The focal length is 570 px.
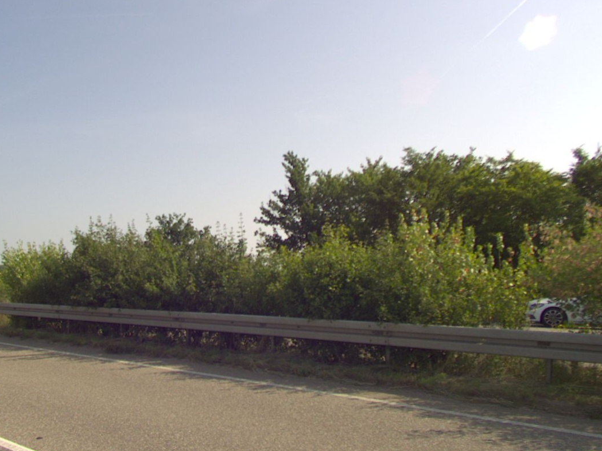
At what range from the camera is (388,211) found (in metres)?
28.3

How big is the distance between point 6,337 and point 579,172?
2663 cm

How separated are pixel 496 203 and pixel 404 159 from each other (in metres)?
5.19

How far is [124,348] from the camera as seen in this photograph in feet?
33.4

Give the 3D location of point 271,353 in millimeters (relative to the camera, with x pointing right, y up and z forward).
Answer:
(-494, -2036, 9310)

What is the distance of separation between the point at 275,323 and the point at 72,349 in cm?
459

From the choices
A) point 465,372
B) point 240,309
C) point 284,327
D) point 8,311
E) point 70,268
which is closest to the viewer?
point 465,372

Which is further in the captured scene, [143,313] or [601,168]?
[601,168]

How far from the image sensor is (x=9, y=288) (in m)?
14.0

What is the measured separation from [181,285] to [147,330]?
113cm

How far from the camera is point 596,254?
699 centimetres

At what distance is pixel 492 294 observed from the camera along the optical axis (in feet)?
27.3

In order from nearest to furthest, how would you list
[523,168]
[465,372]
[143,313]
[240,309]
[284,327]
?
[465,372], [284,327], [240,309], [143,313], [523,168]

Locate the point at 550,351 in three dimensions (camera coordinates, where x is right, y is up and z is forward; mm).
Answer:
(2712, -1378, 6890)

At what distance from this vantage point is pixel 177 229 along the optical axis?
44.6m

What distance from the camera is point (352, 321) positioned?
8.57 meters

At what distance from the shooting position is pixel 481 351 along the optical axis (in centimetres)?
730

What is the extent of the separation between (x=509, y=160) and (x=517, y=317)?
2029 centimetres

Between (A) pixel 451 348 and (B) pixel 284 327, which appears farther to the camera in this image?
(B) pixel 284 327

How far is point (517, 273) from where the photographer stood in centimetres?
767

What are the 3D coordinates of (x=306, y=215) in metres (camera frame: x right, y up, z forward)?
(0.25, 0.58, 33.94)

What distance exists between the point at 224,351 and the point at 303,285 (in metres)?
2.08

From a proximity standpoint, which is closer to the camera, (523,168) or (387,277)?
(387,277)
